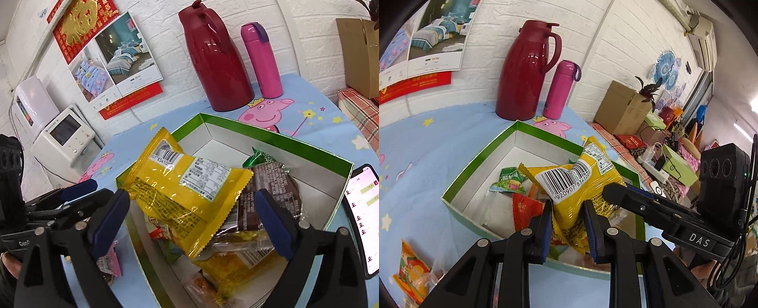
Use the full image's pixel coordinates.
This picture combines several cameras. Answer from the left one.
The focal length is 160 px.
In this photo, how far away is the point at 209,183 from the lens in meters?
0.131

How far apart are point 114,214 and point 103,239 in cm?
1.8

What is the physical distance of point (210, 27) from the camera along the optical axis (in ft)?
1.001

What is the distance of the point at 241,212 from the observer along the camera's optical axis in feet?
0.428

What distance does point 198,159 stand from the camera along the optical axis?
0.469 ft

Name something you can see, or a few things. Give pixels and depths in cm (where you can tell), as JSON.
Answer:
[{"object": "brown packet", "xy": [271, 191]}, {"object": "yellow snack bag", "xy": [182, 191], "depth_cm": 12.9}, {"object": "lit phone", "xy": [372, 218]}]

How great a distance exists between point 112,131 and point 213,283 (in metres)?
0.780

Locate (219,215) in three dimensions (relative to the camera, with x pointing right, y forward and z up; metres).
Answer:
(0.025, 0.125, -0.050)

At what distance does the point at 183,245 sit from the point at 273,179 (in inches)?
3.91

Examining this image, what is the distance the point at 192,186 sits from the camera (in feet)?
0.428

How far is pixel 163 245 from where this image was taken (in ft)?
0.642

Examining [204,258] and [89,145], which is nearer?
[204,258]

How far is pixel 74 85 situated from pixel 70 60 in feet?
0.429

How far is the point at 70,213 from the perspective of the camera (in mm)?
100

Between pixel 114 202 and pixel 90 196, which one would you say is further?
pixel 90 196

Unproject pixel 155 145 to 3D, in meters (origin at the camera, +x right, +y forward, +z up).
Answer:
(-0.036, 0.169, 0.009)

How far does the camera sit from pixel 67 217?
94mm

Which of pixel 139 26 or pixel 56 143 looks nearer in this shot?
pixel 139 26
